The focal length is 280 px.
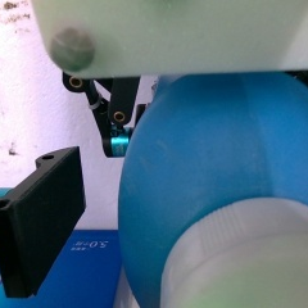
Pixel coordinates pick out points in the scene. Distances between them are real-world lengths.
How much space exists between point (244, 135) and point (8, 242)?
0.062 metres

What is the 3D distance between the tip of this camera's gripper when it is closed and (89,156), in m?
0.198

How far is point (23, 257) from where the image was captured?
7.2 centimetres

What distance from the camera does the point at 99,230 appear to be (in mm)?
308

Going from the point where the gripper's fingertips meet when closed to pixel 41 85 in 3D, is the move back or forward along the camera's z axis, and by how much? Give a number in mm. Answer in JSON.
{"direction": "forward", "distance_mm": 162}

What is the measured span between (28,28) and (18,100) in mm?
67

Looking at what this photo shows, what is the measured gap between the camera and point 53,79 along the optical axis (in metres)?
0.272

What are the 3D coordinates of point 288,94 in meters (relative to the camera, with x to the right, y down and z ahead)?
(0.034, -0.015, 0.067)

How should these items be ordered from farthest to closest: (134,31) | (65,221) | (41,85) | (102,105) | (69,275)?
1. (41,85)
2. (69,275)
3. (102,105)
4. (65,221)
5. (134,31)

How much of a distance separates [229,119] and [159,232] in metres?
0.032

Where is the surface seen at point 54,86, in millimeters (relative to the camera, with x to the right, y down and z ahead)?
(-94, -64, 274)

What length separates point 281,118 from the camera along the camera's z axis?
6.5 centimetres

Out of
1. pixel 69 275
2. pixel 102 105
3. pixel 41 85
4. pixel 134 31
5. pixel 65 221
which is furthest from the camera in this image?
pixel 41 85

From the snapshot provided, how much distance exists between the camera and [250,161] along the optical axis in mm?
61

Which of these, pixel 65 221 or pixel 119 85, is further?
pixel 119 85

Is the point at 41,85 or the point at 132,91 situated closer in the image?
the point at 132,91

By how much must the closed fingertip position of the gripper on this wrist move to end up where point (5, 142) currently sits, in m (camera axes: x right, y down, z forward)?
(-0.166, -0.018, 0.178)

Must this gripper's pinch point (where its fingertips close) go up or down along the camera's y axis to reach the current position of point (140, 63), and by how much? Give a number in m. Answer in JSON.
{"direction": "up", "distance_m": 0.024}

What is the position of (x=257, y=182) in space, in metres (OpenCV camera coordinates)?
(0.023, 0.006, 0.059)

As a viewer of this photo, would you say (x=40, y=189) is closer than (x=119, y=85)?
Yes

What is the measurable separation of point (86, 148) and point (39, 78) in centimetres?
7.8

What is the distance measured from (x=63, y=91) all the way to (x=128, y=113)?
0.174 m

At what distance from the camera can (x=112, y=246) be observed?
0.279 metres

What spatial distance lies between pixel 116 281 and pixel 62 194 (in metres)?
0.170

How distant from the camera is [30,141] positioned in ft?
0.948

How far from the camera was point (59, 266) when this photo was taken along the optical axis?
25.4 centimetres

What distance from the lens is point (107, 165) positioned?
29.2cm
